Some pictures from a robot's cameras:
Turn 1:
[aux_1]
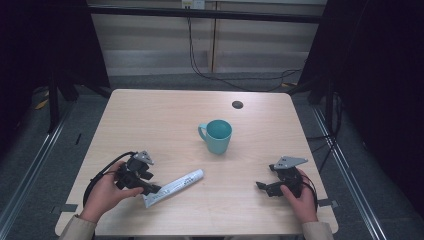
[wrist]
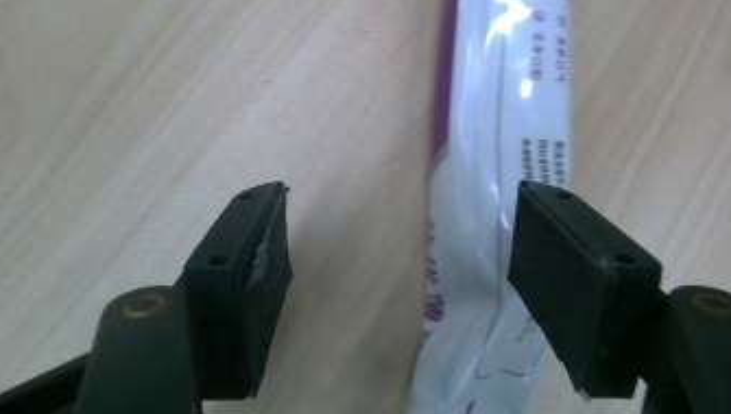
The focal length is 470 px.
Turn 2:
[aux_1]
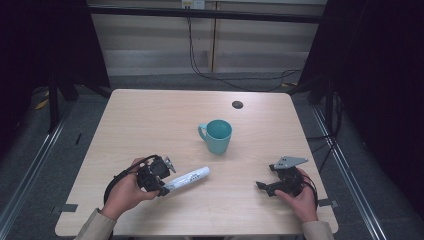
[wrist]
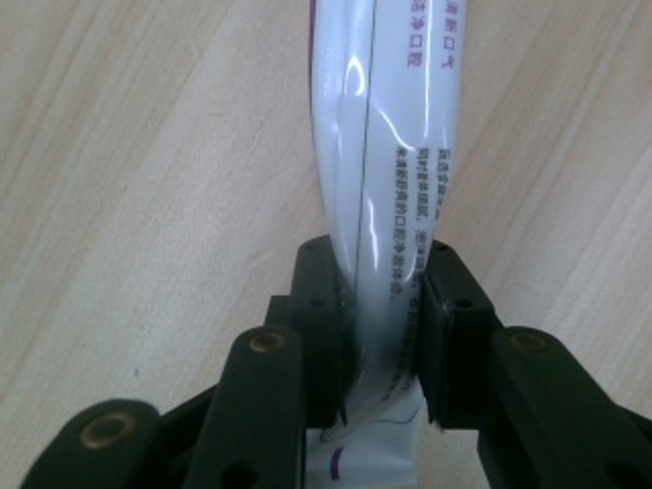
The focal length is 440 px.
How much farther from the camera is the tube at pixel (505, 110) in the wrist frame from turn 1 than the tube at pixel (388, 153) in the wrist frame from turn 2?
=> 50 mm
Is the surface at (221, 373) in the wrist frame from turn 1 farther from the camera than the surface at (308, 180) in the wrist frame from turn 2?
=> Nope
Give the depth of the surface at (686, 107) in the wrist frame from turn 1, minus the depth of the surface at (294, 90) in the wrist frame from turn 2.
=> 28 mm
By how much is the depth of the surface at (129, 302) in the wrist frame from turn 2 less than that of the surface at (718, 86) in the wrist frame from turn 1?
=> 31 mm
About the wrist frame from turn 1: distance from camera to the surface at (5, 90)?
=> 128 mm
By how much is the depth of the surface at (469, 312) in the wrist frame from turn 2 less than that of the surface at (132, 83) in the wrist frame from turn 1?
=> 60 mm
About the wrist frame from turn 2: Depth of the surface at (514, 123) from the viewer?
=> 133 mm
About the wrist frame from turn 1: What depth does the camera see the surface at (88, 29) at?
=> 134 mm
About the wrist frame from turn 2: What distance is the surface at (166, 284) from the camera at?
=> 131 mm
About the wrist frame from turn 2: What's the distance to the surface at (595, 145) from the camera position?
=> 133 mm
